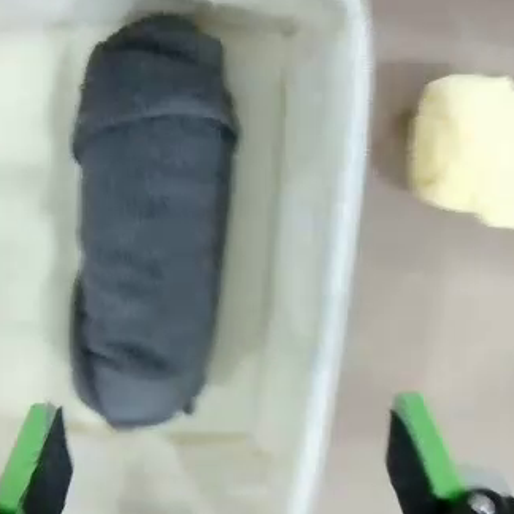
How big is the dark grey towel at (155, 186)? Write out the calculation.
True size ≈ 20.2 cm
Endpoints: (155, 16), (155, 424)
Apparent size = 424 - 16 = 408 px
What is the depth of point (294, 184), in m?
0.301
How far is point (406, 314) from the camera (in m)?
0.360
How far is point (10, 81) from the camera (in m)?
0.307
